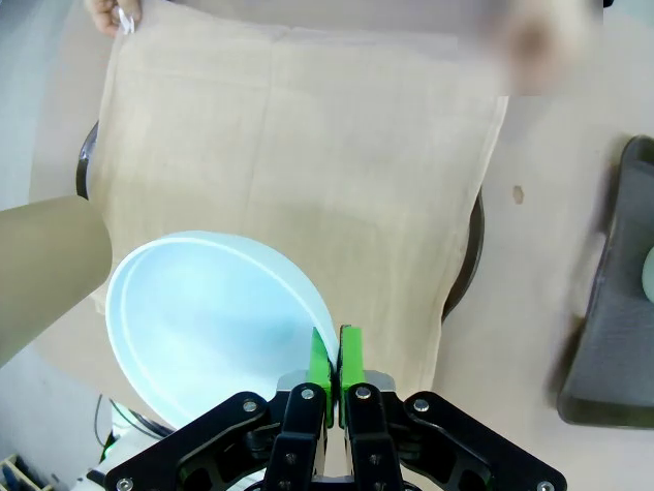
The spot at (x=342, y=202) lies at roughly 330 millimeters from the camera.
Depth comparison of the spot at (x=428, y=192) and the spot at (x=296, y=355): the farther is the spot at (x=428, y=192).
The depth of the spot at (x=315, y=241) is 338 millimeters.
Comparing the spot at (x=212, y=317) with the spot at (x=247, y=187), the nearer to the camera is the spot at (x=212, y=317).
Going straight from the spot at (x=247, y=187) to the spot at (x=342, y=202) covers 92 millimeters.
The camera sees the spot at (x=40, y=50) at a depth of 1438 millimeters.
